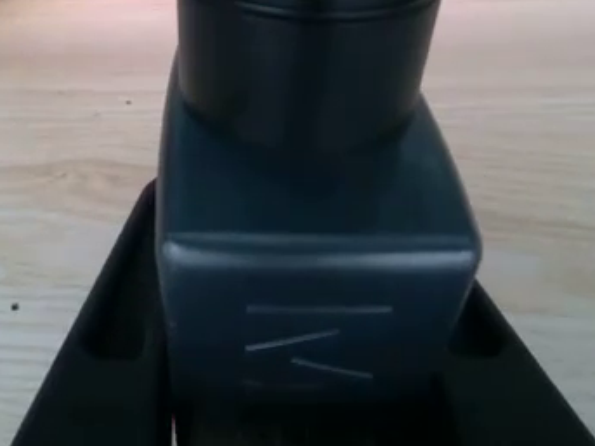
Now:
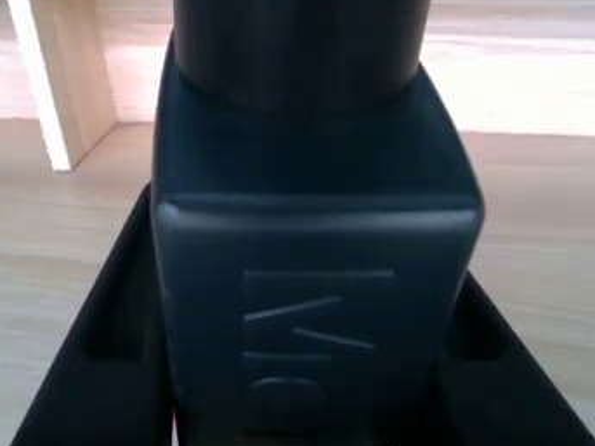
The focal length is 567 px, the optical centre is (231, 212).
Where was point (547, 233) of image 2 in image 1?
out of view
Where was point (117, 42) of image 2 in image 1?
out of view
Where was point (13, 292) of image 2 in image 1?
out of view
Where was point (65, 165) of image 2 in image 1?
out of view
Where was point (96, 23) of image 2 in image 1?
out of view
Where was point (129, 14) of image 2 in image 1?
out of view
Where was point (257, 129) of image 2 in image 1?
on the gripper
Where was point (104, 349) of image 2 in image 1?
on the gripper
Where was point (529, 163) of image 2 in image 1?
out of view
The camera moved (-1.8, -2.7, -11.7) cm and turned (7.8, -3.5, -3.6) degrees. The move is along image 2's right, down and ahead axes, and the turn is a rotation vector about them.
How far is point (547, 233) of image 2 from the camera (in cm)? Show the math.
Same point in image 1: out of view, so can't triangulate
Depth ≈ 36.5 cm
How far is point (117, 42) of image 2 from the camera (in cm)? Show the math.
Same point in image 1: out of view, so can't triangulate
Depth ≈ 52.3 cm
